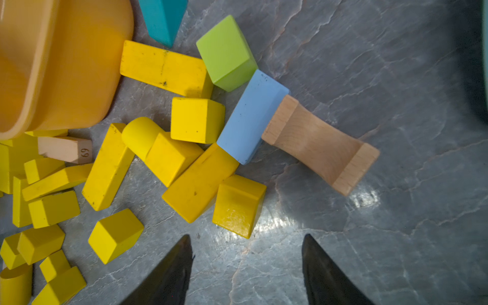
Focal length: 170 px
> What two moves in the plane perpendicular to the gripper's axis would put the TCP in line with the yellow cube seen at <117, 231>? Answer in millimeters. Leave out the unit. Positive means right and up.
[-124, -53]
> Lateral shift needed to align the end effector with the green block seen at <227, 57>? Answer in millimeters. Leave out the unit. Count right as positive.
-12
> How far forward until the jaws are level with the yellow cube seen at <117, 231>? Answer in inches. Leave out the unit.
2.0
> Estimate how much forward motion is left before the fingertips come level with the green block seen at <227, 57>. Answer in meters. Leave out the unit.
0.063
